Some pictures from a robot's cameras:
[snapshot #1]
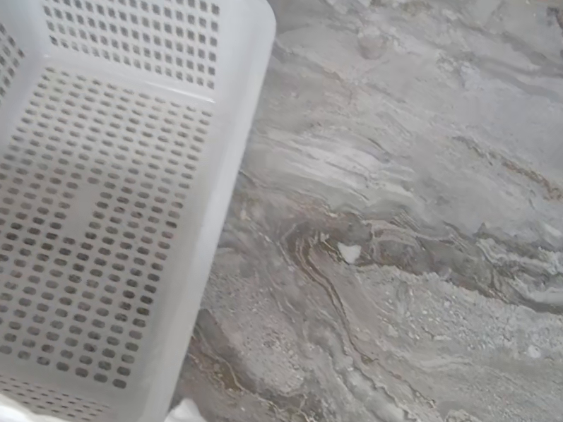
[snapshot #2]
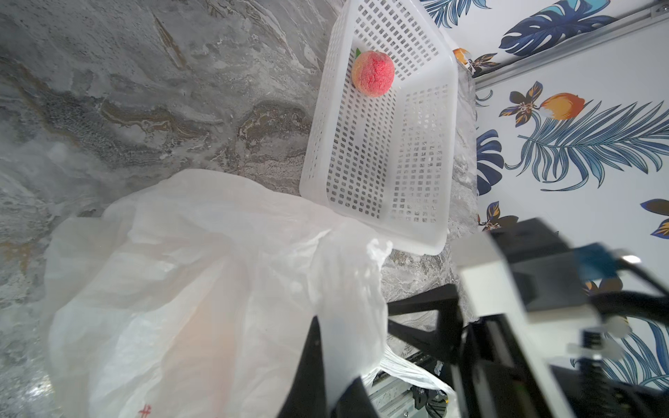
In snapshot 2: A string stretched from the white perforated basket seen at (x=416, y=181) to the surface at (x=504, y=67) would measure 66.0 centimeters.
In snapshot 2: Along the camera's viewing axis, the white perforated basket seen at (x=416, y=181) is 42.3 centimeters out.
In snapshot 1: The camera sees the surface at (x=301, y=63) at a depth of 54.1 centimeters.
